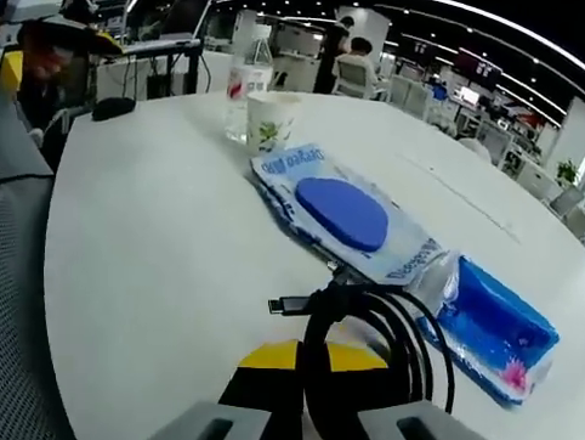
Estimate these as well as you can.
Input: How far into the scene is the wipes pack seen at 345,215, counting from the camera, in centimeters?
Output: 24.7
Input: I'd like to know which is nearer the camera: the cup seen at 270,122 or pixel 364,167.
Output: cup seen at 270,122
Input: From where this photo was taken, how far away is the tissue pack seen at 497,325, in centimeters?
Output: 15.5
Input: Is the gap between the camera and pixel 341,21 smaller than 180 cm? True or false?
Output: false
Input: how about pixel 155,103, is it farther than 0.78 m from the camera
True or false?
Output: false
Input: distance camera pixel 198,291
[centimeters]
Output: 16.4
